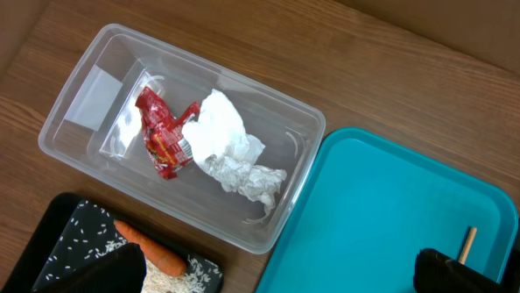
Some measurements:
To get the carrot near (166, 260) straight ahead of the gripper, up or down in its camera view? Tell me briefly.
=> I'd say down.
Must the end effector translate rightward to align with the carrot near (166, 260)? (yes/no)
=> No.
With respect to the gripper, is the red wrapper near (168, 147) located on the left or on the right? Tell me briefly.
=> I'd say left.
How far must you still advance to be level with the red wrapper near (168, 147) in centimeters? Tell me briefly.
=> Looks like 30.3 cm.
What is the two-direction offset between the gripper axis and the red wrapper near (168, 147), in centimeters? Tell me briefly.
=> Move 16.3 cm to the left and 9.3 cm down.
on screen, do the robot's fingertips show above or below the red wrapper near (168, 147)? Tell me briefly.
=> In the picture, the robot's fingertips are below the red wrapper near (168, 147).
